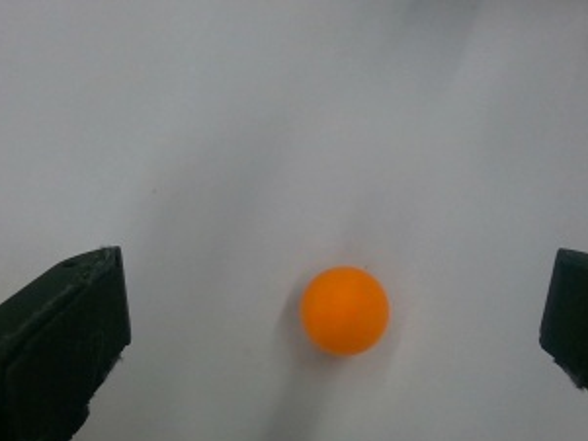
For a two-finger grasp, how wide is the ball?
1.6 inches.
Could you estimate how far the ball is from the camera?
7.1 inches.
